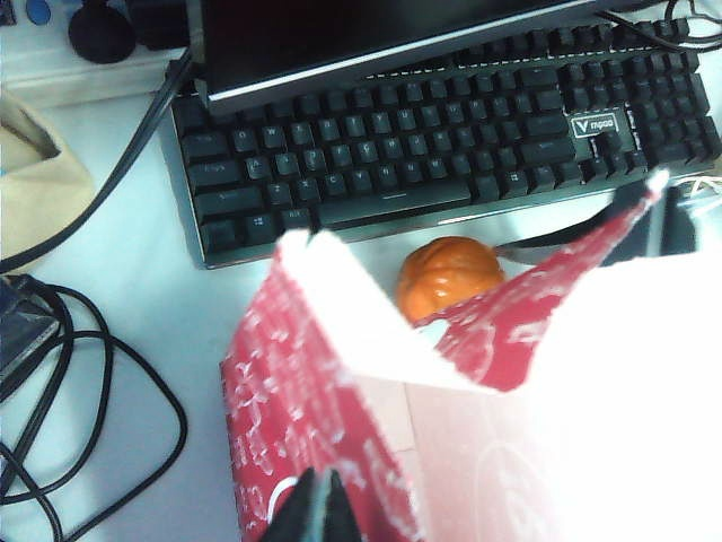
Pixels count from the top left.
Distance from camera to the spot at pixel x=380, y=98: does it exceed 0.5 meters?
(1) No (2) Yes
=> 1
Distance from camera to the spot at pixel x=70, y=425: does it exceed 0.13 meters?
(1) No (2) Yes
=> 2
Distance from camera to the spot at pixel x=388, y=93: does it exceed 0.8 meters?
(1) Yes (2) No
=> 2
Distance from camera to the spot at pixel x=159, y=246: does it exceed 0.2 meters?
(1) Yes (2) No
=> 1
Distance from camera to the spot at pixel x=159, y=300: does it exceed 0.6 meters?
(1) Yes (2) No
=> 2
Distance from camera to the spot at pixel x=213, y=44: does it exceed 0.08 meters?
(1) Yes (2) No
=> 1
